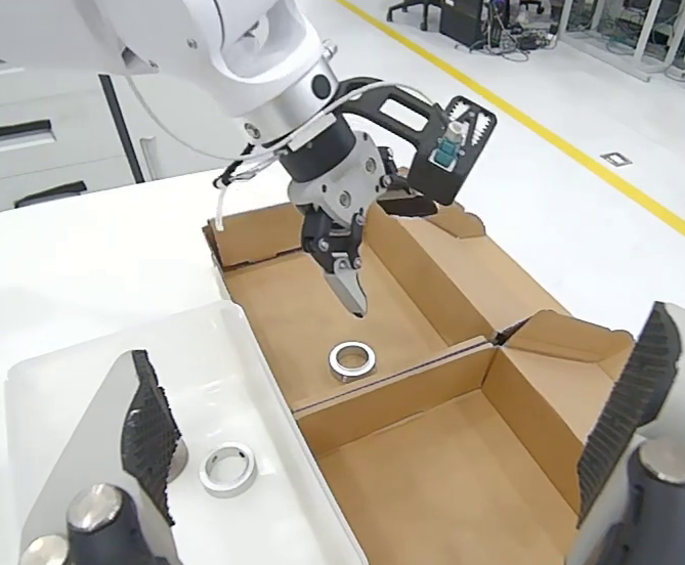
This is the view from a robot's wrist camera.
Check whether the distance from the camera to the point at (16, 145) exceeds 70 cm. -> yes
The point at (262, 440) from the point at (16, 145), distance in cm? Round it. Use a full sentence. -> Going straight from the point at (262, 440) to the point at (16, 145) covers 92 cm.
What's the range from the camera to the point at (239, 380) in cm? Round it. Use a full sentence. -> The z-distance from the camera to the point at (239, 380) is 54 cm.
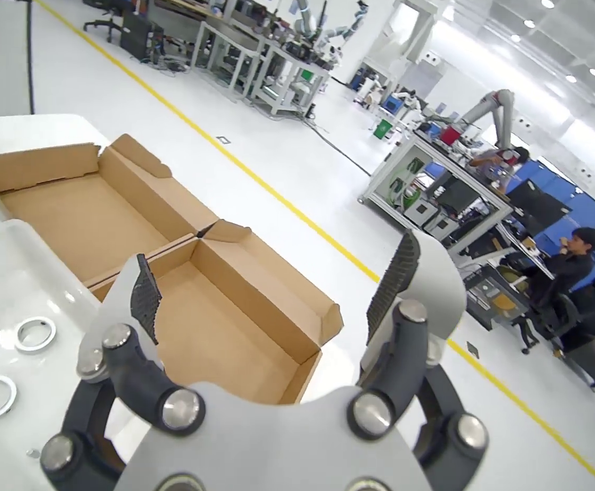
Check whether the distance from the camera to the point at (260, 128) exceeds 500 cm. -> no
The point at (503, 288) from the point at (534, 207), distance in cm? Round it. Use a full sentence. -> Going straight from the point at (503, 288) to the point at (534, 207) covers 92 cm.
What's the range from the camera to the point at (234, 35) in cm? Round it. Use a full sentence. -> The z-distance from the camera to the point at (234, 35) is 319 cm.
